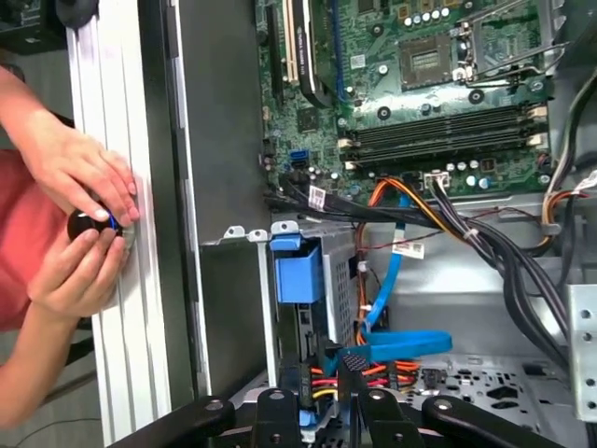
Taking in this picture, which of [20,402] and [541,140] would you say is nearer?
[541,140]

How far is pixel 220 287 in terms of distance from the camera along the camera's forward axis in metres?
0.278

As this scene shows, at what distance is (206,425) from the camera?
9.8 cm

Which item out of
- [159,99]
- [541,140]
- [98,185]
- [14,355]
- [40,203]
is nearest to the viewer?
[159,99]

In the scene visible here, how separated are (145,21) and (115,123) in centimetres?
28.6

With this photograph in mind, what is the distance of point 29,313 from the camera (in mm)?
492

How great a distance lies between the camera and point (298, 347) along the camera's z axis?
22.2cm

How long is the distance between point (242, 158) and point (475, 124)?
0.194 meters

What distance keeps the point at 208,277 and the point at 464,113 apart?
0.240 metres

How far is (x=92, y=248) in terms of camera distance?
16.72 inches

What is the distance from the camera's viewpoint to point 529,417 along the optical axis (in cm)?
23.9

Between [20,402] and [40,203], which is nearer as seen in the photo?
[20,402]

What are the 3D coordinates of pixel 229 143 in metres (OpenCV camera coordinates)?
(-0.053, -0.067, 0.294)

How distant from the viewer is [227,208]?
28.0 cm

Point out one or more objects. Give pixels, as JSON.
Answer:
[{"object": "flat blue data cable", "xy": [401, 346]}]

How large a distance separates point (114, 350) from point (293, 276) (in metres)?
0.392

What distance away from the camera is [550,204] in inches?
10.62

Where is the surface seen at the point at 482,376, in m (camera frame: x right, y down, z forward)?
(0.154, 0.123, 0.303)
